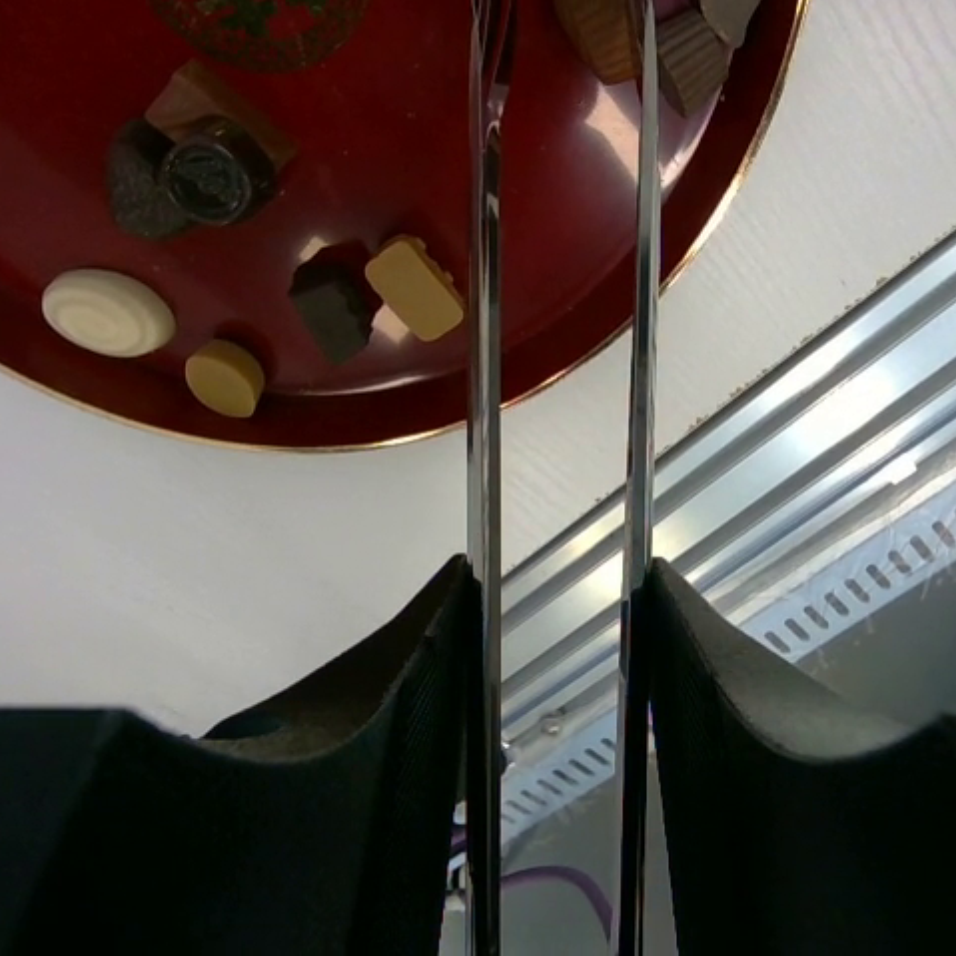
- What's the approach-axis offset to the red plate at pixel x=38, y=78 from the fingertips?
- About 0.154 m
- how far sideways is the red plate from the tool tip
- Left 0.151 m
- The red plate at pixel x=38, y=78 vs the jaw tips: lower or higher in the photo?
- Higher
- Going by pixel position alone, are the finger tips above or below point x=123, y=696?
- Above
